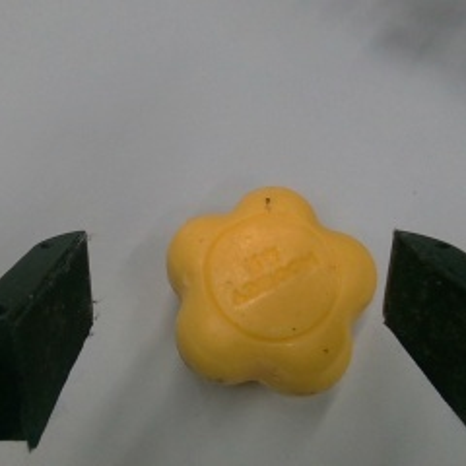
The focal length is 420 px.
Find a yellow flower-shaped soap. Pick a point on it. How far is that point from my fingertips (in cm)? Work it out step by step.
Where the fingertips would meet: pixel (230, 261), depth ~ 11.4 cm
Yellow flower-shaped soap: pixel (272, 276), depth ~ 11.9 cm
Ahead = object depth - fingertip depth = 11.9 - 11.4 = 0.5 cm
Right of the fingertips ~ 1.3 cm
Down from the fingertips ~ 0.5 cm
Total distance = sqrt(ahead**2 + right**2 + down**2) = sqrt(0.5**2 + 1.3**2 + 0.5**2) = 1.5 cm
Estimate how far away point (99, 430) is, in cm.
13.7
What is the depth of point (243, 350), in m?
0.113
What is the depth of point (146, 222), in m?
0.168
